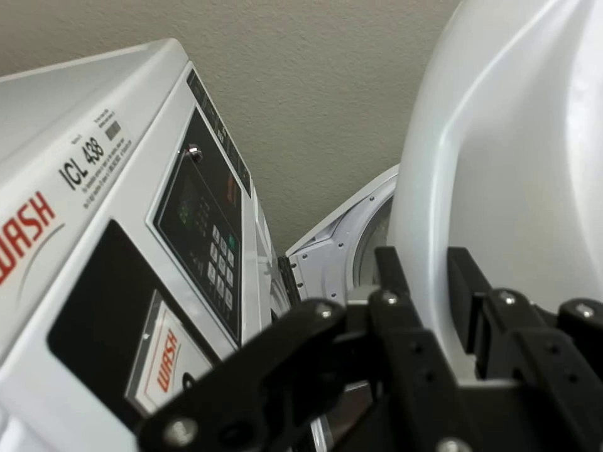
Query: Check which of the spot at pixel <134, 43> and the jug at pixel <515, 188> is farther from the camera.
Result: Depth comparison of the spot at pixel <134, 43> and the jug at pixel <515, 188>: the farther is the spot at pixel <134, 43>.
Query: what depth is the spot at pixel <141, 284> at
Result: The distance from the camera to the spot at pixel <141, 284> comes out to 26.2 cm.
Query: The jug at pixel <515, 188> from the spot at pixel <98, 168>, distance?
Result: A string stretched from the jug at pixel <515, 188> to the spot at pixel <98, 168> would measure 22.1 cm.
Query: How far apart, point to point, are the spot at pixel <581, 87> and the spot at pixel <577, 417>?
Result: As the crow flies, the spot at pixel <581, 87> to the spot at pixel <577, 417> is 14.4 cm.
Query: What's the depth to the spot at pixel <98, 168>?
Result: From the viewpoint of this photo, the spot at pixel <98, 168> is 27.1 cm away.
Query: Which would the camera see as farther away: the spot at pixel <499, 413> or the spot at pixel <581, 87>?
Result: As for the spot at pixel <499, 413> and the spot at pixel <581, 87>, the farther away is the spot at pixel <581, 87>.
